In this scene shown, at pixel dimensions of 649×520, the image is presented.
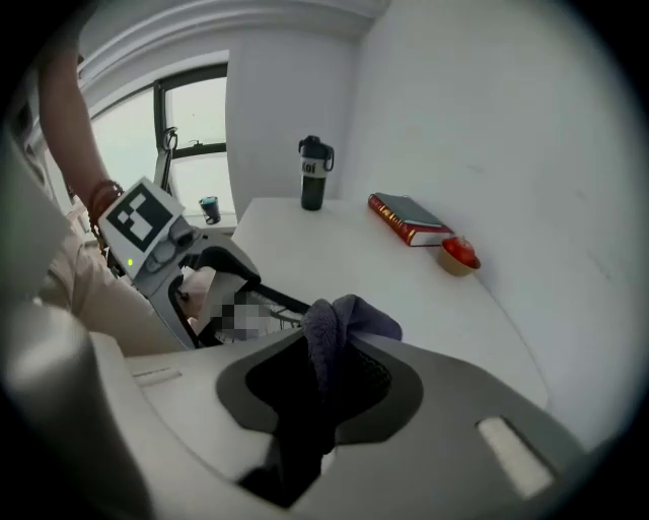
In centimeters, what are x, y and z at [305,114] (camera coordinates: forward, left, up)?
(105.6, 16.7, 124.1)

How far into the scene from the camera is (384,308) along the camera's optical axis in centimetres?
23.4

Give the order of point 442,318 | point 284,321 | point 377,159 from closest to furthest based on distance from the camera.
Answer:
point 284,321 < point 442,318 < point 377,159

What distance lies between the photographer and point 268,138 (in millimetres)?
1115

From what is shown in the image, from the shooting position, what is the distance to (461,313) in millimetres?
233

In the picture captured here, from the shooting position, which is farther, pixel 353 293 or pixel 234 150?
pixel 234 150

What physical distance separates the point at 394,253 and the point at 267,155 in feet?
4.643

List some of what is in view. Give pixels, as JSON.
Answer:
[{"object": "cloth", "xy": [339, 331]}]

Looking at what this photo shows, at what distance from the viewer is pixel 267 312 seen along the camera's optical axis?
197 mm

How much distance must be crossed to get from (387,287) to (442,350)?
0.461 feet

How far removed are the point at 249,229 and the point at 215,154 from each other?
68.57 inches

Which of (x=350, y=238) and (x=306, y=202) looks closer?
(x=350, y=238)

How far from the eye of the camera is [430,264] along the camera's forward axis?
341 millimetres

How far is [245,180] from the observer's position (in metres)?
1.302

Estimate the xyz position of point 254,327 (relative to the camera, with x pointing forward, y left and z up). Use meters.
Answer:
(0.177, 0.091, -0.092)

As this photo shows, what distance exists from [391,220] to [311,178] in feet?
0.896

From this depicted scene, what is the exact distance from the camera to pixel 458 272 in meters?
0.298

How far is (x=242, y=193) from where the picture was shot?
54.24 inches
